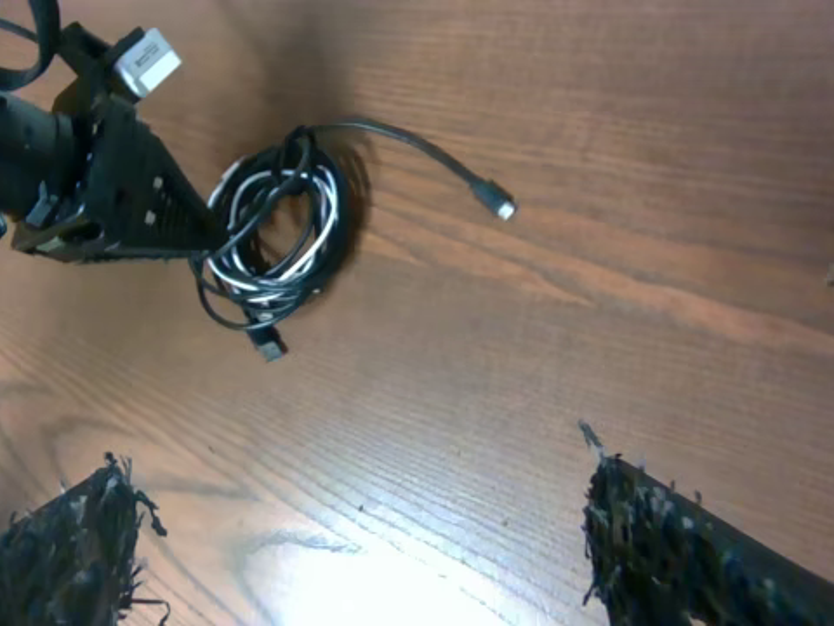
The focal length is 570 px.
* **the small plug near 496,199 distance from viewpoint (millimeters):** 349
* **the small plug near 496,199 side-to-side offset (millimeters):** right by 89
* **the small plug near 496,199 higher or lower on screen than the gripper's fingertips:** higher
